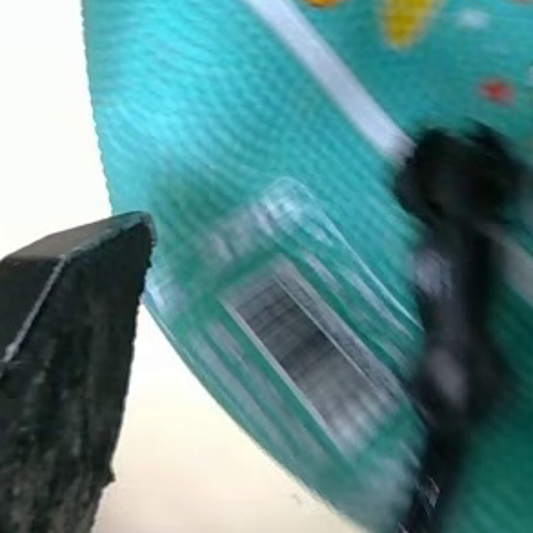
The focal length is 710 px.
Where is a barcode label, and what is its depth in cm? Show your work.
Position in the image: (344, 384)
Opposite edges: (259, 281), (376, 425)
Span in pixels = sqrt((376 - 259)^2 + (425 - 281)^2) = 186 px
Real span ≈ 3.2 cm
Depth = focal length * real span / span in pixels = 710 * 3.2 / 186 = 12.2 cm
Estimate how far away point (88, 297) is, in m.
0.076
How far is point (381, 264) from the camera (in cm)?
12.0
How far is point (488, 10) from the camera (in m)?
0.112
